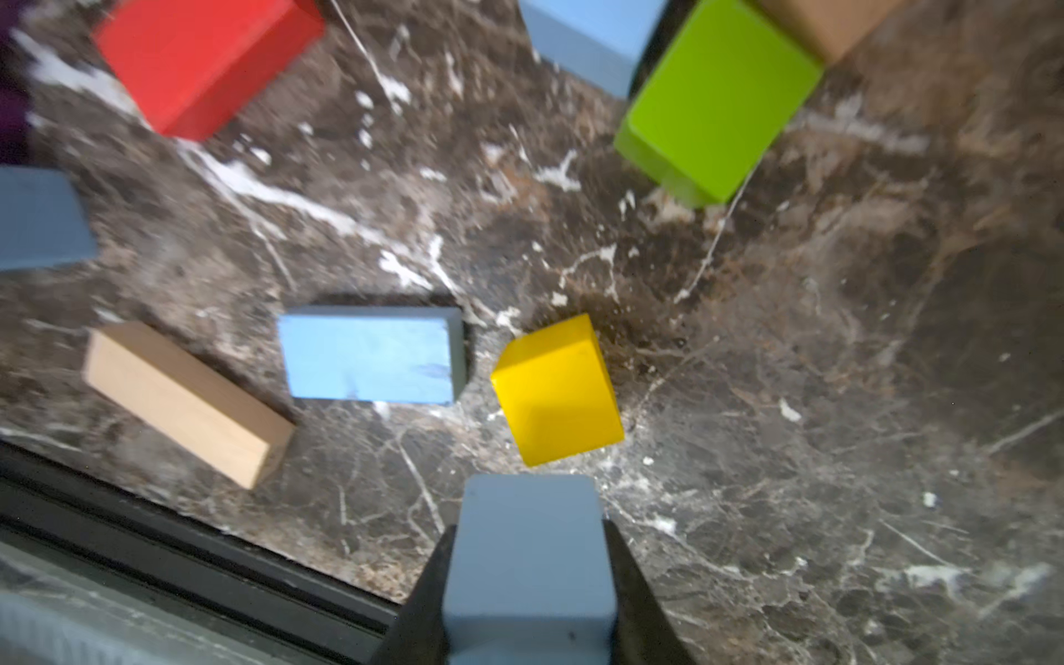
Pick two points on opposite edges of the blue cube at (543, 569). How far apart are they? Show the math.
Real span ≈ 3.0 cm
Edges: (449, 569), (610, 569)
Apparent span = 610 − 449 = 161 px
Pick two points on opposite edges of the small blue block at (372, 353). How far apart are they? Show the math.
Real span ≈ 3.0 cm
Edges: (372, 400), (373, 307)
Apparent span = √((373 − 372)² + (400 − 307)²) = 93 px
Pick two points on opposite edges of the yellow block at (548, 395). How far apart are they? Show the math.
Real span ≈ 3.0 cm
Edges: (504, 411), (608, 375)
Apparent span = √((608 − 504)² + (411 − 375)²) = 110 px
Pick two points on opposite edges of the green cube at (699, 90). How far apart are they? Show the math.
Real span ≈ 2.9 cm
Edges: (660, 61), (769, 144)
Apparent span = √((769 − 660)² + (144 − 61)²) = 137 px
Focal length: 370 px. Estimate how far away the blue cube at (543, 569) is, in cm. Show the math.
Depth = focal length × real span / apparent span = 370 × 3.0 / 161 = 6.9 cm
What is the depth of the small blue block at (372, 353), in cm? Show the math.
Depth = focal length × real span / apparent span = 370 × 3.0 / 93 = 11.9 cm
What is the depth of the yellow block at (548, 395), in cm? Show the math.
Depth = focal length × real span / apparent span = 370 × 3.0 / 110 = 10.1 cm
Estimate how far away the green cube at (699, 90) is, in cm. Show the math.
Depth = focal length × real span / apparent span = 370 × 2.9 / 137 = 7.8 cm
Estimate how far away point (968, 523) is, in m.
0.128
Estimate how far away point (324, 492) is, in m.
0.162
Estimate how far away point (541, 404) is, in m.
0.104
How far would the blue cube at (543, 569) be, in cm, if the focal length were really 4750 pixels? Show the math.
Depth = focal length × real span / apparent span = 4750 × 3.0 / 161 = 88.5 cm
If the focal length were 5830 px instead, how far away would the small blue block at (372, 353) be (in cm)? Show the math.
Depth = focal length × real span / apparent span = 5830 × 3.0 / 93 = 188.1 cm
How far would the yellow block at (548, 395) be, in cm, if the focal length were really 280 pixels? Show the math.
Depth = focal length × real span / apparent span = 280 × 3.0 / 110 = 7.6 cm
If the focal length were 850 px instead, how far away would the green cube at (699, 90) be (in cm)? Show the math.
Depth = focal length × real span / apparent span = 850 × 2.9 / 137 = 18.0 cm
